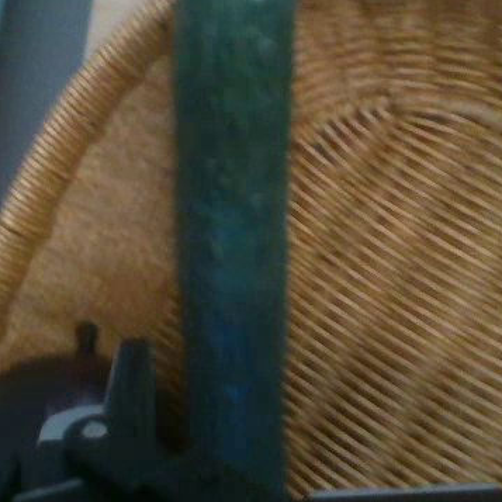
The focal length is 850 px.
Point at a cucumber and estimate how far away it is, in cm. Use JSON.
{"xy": [232, 56], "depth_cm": 26.4}
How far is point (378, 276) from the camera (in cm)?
32.4
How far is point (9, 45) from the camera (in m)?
0.57
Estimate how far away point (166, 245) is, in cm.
34.4
